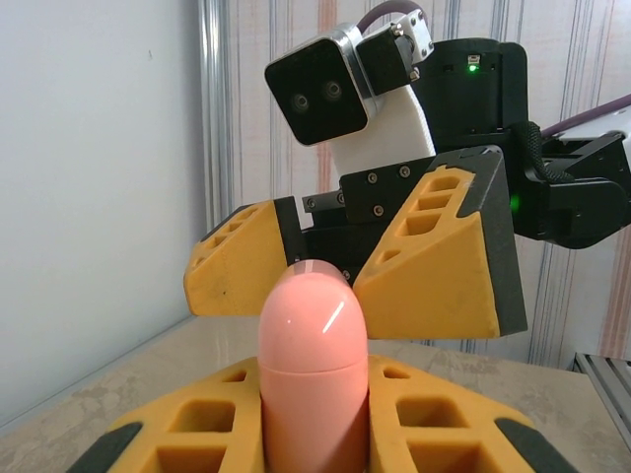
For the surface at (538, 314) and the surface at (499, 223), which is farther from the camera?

My answer is the surface at (538, 314).

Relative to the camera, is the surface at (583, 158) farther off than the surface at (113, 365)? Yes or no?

no

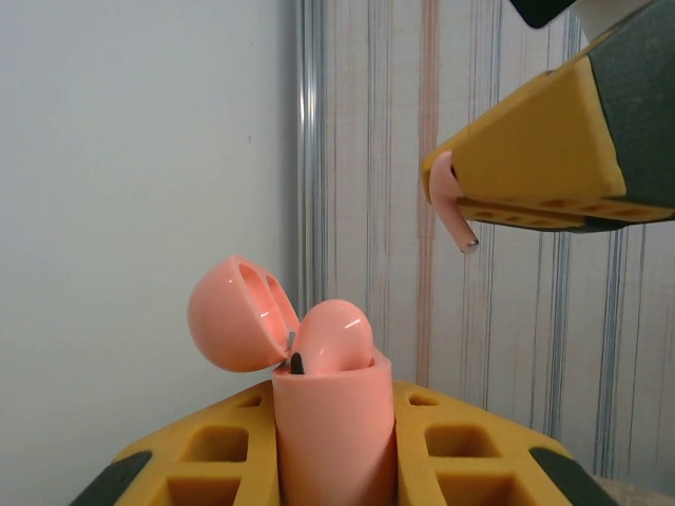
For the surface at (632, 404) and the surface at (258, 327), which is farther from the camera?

My answer is the surface at (632, 404).

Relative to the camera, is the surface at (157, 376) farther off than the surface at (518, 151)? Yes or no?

yes

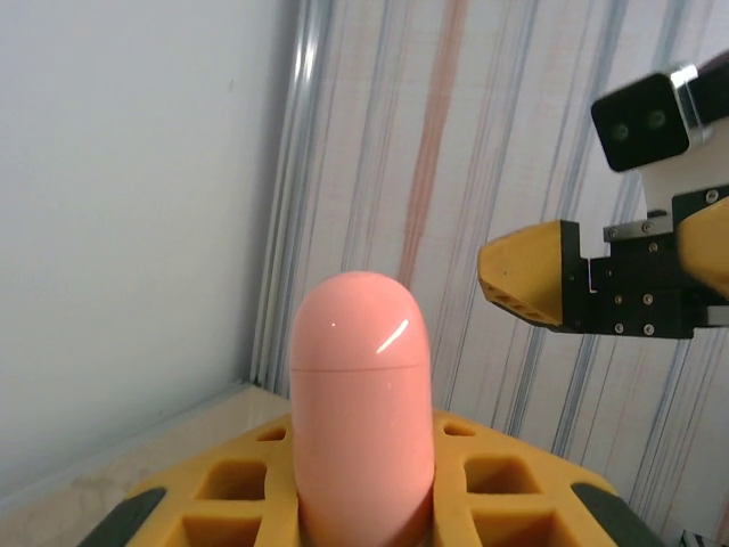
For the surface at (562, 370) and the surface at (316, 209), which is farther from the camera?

My answer is the surface at (316, 209).

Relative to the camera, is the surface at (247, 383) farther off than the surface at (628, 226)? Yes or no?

yes

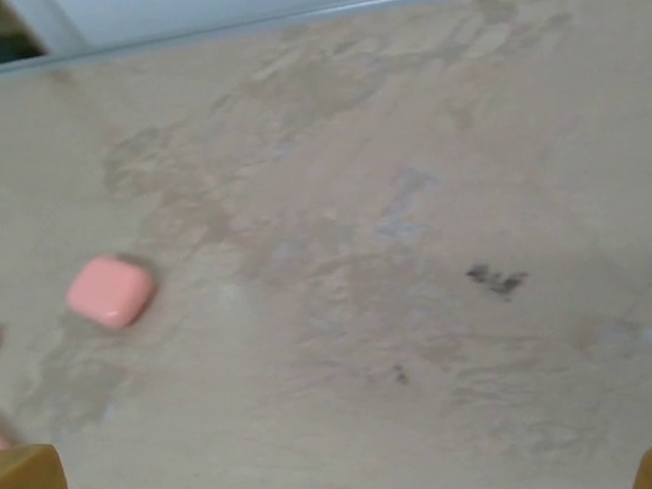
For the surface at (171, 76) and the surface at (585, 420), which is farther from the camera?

My answer is the surface at (171, 76).

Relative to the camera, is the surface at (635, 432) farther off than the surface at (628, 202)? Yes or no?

no

